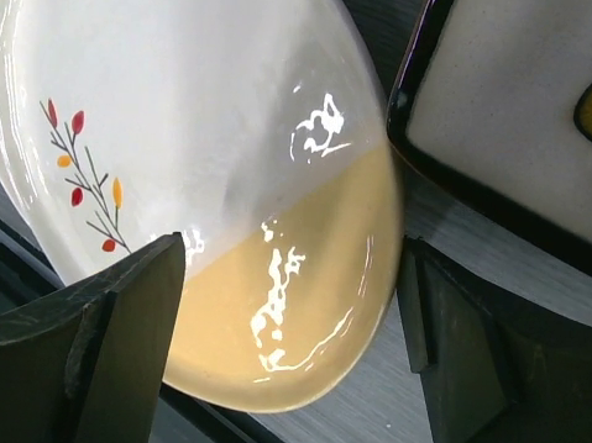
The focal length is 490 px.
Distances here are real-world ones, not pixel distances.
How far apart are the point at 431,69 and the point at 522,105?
2.0cm

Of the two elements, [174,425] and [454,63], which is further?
[174,425]

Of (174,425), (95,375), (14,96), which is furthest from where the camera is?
(174,425)

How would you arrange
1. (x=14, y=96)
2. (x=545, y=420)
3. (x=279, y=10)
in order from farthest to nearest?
(x=14, y=96) > (x=279, y=10) > (x=545, y=420)

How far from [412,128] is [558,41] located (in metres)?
0.033

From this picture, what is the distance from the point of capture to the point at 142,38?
0.577 feet

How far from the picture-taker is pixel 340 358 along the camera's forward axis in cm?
16.5

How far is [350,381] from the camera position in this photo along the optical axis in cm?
21.5

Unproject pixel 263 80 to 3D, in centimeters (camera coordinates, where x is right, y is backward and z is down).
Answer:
(-1.0, -15.4, -4.5)

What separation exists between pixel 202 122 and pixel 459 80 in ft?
0.339

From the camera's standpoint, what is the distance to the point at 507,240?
0.153 meters

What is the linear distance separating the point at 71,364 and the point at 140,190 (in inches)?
5.32

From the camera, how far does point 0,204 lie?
0.312 m

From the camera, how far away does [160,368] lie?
0.422ft

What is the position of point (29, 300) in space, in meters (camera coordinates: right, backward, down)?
(-0.183, -0.335, 0.054)

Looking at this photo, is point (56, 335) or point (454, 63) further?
point (454, 63)

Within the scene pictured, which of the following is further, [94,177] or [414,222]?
[94,177]

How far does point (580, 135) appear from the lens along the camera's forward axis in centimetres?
9.5

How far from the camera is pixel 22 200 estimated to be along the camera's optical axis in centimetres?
24.6

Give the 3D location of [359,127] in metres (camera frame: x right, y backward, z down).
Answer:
(0.018, -0.137, -0.027)

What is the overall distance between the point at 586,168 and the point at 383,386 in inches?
5.40

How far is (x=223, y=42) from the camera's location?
157 mm
